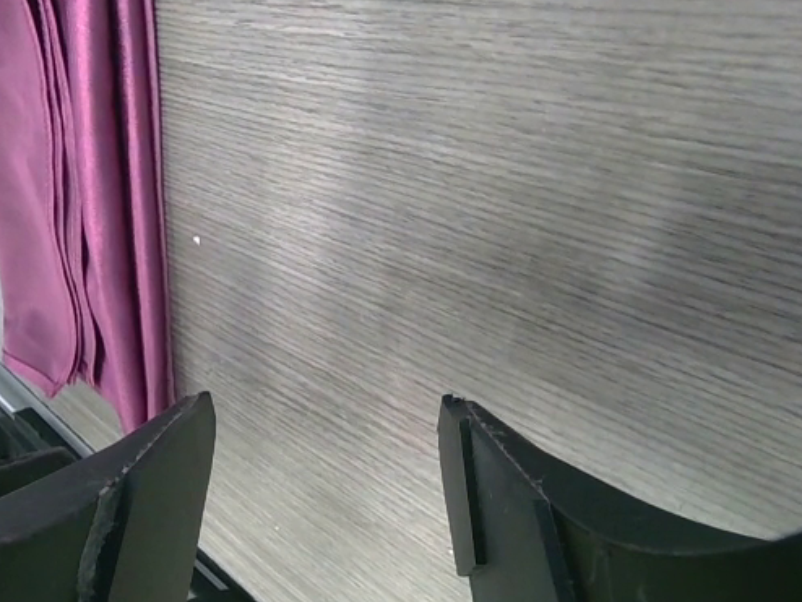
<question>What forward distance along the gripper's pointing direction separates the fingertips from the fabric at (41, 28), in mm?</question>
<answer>About 179 mm, forward only.</answer>
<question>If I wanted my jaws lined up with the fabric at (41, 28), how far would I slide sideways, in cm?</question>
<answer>11.9 cm to the left, approximately.</answer>
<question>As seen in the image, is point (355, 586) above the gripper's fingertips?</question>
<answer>No.</answer>
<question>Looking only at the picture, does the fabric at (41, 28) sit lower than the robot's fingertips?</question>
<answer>No.</answer>
